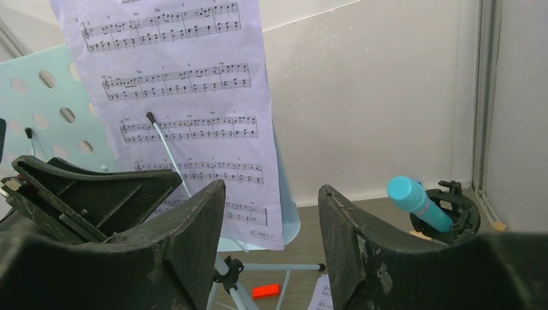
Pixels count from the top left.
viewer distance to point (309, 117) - 81 cm.
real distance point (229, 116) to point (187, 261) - 21 cm.
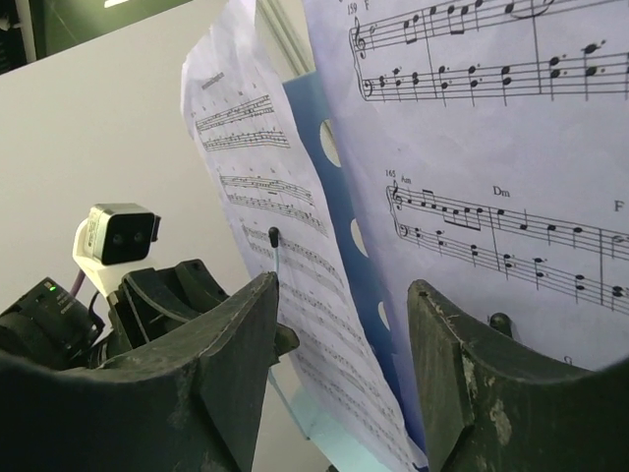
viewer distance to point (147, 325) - 30 cm.
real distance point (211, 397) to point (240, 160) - 20 cm.
